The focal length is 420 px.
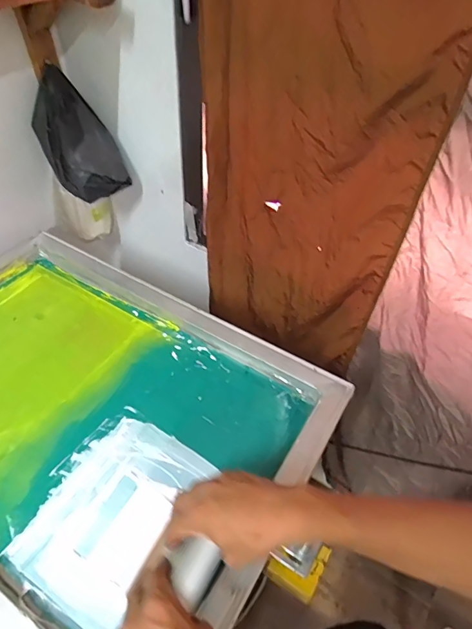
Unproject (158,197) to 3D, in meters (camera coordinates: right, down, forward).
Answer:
(-0.175, -0.264, 0.941)

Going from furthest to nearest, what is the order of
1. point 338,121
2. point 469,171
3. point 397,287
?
point 397,287
point 338,121
point 469,171

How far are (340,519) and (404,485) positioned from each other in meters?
0.761

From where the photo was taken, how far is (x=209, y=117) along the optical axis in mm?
711

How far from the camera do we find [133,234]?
109.6 cm

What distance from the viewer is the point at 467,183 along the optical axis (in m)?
0.547

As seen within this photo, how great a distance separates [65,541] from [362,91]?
2.229 ft

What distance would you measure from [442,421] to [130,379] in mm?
580

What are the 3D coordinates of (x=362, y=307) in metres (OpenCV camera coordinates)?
(0.241, -0.014, 0.794)

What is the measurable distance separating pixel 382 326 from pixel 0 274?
27.77 inches

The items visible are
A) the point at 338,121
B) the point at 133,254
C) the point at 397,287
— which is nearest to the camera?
the point at 338,121

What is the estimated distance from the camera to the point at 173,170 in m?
0.861

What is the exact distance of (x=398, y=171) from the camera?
23.94 inches

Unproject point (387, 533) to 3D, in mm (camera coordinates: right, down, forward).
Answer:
(132, 190, 361)

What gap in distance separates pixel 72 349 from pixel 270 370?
1.029ft

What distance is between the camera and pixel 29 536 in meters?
0.485

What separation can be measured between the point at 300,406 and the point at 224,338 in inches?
6.22

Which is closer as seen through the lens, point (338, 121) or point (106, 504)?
point (106, 504)

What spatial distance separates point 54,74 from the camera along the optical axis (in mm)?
788

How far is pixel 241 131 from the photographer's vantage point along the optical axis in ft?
2.300

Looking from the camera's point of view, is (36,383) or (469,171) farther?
(36,383)

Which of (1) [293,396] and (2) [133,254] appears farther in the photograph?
(2) [133,254]

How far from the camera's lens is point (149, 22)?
2.194ft
